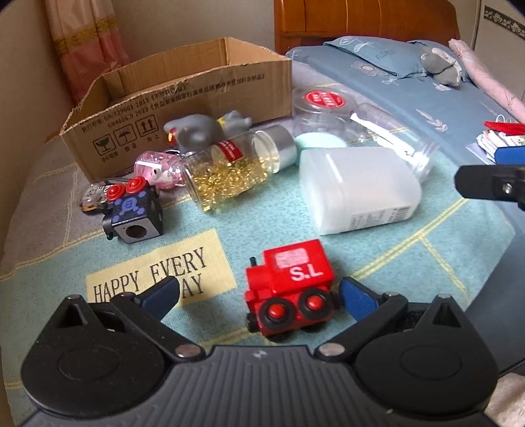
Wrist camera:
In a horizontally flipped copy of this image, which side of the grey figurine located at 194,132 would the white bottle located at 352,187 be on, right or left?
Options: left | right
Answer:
left
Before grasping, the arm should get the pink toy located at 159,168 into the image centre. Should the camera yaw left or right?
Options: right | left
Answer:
left
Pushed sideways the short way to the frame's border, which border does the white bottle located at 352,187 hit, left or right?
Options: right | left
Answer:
right
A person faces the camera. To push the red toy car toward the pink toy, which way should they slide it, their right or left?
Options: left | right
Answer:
right
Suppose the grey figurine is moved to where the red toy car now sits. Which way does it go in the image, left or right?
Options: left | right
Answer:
right
